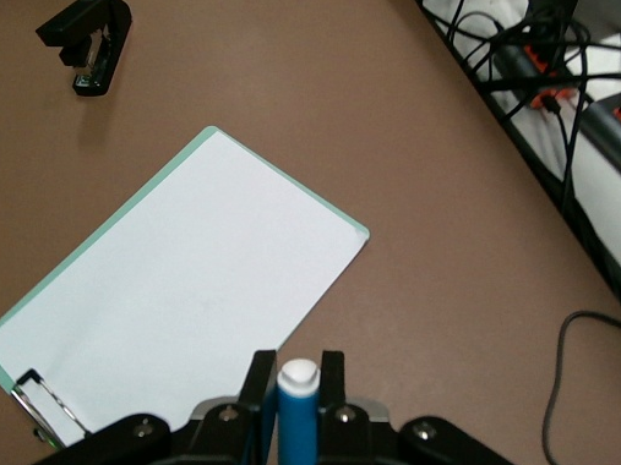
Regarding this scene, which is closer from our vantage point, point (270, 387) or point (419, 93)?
point (270, 387)

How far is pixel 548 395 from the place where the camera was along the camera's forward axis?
374mm

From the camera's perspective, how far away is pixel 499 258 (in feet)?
1.396

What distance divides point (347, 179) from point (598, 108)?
264mm

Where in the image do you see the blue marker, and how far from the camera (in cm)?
(295,433), 14.5 cm

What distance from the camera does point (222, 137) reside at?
1.690ft

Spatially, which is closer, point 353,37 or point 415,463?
point 415,463

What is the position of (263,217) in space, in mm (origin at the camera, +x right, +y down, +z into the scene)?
(-45, -15, 468)

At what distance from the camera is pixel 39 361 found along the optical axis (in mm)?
430

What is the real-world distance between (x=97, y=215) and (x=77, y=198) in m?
0.034

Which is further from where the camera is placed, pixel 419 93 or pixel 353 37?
pixel 353 37

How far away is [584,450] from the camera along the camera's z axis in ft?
1.164

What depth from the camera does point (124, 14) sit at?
23.37 inches

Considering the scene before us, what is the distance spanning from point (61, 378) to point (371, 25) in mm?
499

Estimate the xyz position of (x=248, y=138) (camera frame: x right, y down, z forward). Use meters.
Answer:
(-0.067, -0.101, 0.511)

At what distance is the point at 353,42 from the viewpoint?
557 mm

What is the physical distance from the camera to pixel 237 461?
0.326ft
